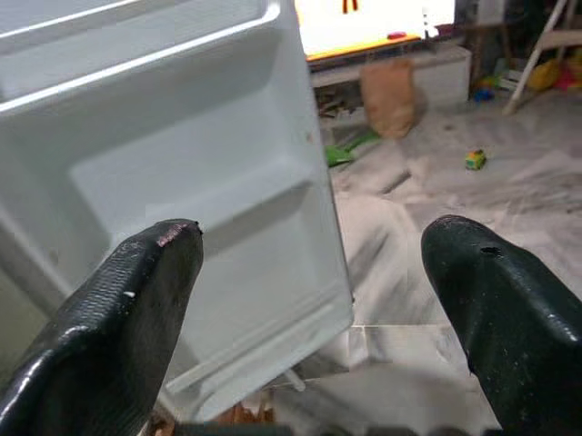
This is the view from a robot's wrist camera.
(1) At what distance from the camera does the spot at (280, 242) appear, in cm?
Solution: About 63.1 centimetres from the camera.
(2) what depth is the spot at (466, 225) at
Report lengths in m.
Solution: Close to 0.093 metres.
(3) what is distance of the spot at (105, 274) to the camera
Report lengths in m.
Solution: The depth is 0.067 metres.
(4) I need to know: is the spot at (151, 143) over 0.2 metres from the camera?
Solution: Yes
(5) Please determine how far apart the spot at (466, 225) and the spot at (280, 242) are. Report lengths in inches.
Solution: Around 21.4 inches, point to point.
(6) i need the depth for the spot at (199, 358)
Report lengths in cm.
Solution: Maybe 62.8 centimetres.
